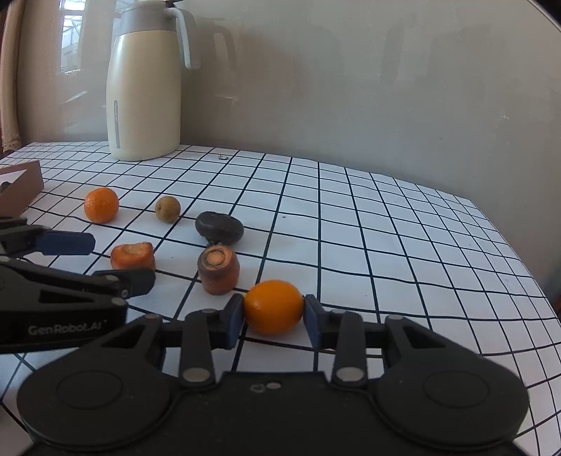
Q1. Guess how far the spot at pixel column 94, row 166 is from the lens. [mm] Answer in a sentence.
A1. Relative to the camera, the spot at pixel column 94, row 166 sits at a depth of 355 millimeters.

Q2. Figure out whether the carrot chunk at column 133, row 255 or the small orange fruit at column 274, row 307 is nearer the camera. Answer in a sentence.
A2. Of the small orange fruit at column 274, row 307 and the carrot chunk at column 133, row 255, nearest the camera position is the small orange fruit.

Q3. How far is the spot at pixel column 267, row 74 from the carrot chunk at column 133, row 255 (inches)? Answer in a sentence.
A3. The carrot chunk at column 133, row 255 lies at a distance from the spot at pixel column 267, row 74 of about 15.2 inches.

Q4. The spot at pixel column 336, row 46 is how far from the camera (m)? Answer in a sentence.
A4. From where the picture was taken, the spot at pixel column 336, row 46 is about 0.351 meters away.

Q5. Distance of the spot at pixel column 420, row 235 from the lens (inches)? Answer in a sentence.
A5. Seen from the camera, the spot at pixel column 420, row 235 lies at a depth of 11.4 inches.

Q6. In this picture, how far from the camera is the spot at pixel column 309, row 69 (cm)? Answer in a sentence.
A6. From the viewpoint of this photo, the spot at pixel column 309, row 69 is 38.2 centimeters away.

